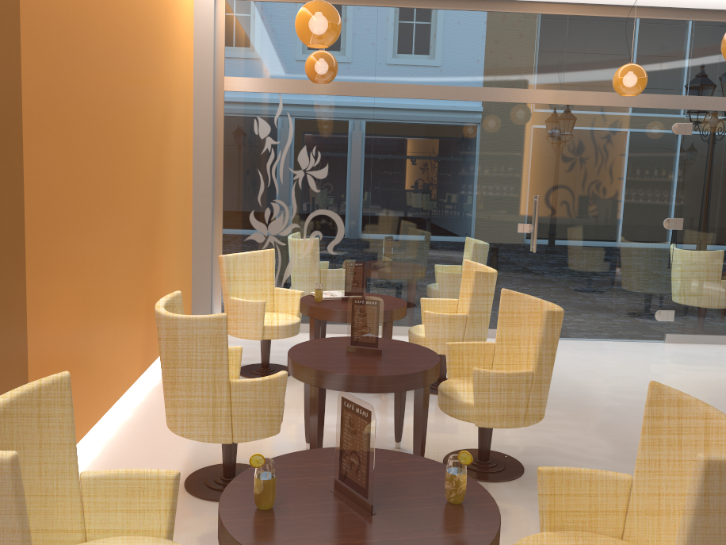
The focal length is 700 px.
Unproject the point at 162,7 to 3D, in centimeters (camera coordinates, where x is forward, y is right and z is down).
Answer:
(569, -163, -216)

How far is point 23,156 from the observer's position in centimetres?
318

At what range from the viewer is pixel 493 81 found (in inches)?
286

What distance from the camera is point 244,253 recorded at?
613cm

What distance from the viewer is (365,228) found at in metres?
7.42

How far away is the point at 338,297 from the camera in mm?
5782

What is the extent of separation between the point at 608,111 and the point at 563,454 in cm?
426

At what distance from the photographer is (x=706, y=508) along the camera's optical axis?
5.96 feet

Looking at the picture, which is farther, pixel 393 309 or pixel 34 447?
pixel 393 309

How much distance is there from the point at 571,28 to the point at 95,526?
6.66 m

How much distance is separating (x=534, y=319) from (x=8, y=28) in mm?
3165

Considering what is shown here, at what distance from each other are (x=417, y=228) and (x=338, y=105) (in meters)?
1.51

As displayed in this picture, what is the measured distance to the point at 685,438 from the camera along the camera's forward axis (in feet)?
7.67

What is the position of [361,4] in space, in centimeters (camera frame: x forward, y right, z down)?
(709, -1, -271)

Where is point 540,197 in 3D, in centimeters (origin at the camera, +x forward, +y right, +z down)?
(746, 188, -79)

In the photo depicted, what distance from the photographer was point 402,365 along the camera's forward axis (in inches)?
150

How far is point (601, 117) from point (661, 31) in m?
1.05

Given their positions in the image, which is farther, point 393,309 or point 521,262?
point 521,262

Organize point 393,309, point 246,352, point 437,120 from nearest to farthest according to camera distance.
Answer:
point 393,309
point 246,352
point 437,120

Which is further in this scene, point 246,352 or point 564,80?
point 564,80

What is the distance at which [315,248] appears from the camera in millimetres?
7417

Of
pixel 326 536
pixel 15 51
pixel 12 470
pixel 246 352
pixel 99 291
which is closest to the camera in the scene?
pixel 12 470

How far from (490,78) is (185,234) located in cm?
349
